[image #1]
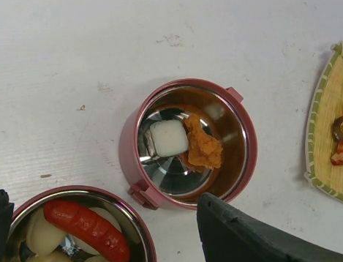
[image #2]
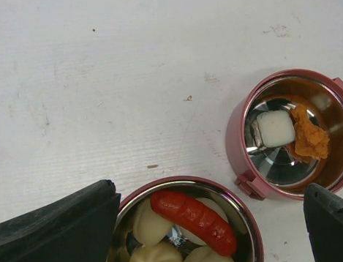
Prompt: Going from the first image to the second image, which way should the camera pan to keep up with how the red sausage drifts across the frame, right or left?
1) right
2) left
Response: 1)

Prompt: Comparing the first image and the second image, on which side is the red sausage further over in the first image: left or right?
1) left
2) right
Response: 1)

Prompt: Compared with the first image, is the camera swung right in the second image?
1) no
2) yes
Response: 1)

